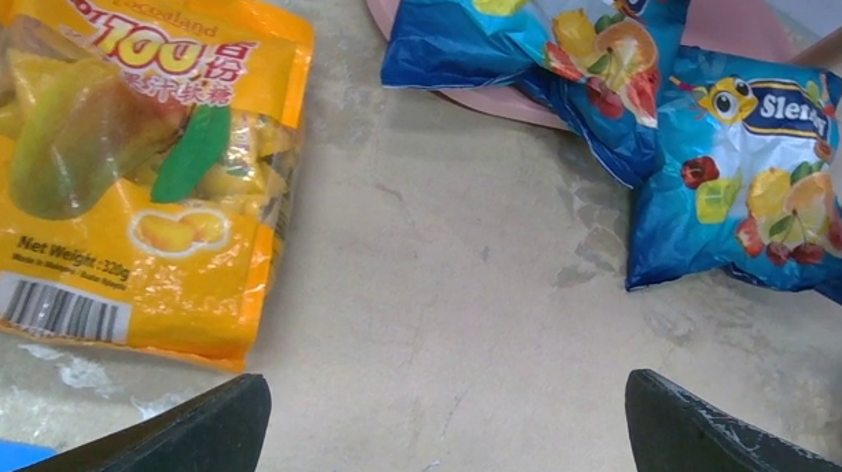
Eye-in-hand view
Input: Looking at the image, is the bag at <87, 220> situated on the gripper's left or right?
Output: left
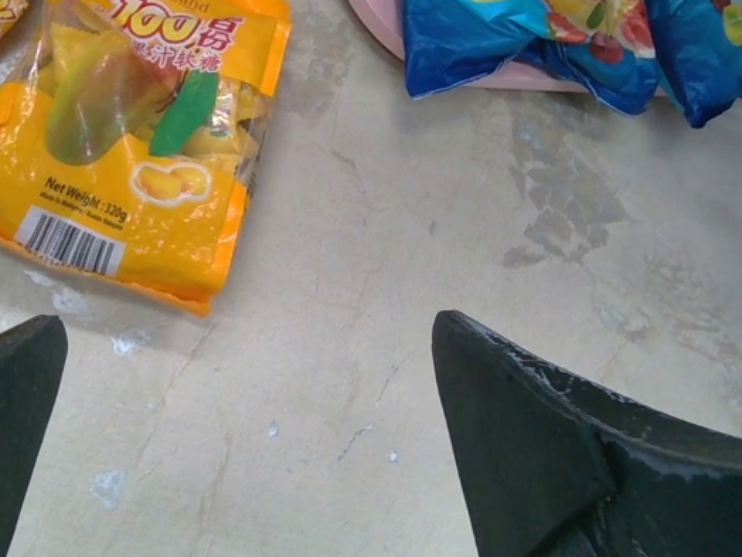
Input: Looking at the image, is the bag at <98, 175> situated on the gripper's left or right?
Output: left
